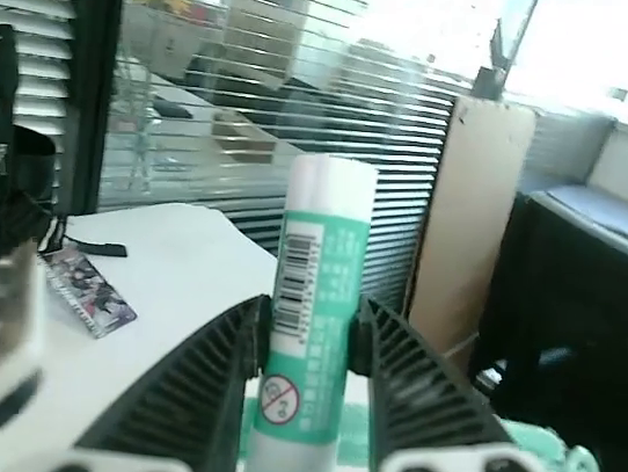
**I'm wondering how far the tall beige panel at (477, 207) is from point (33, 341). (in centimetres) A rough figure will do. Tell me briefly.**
Roughly 123 cm.

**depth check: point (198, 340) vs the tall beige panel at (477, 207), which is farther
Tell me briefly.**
I'd go with the tall beige panel at (477, 207).

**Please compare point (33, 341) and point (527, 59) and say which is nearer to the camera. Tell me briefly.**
Point (33, 341), I think.

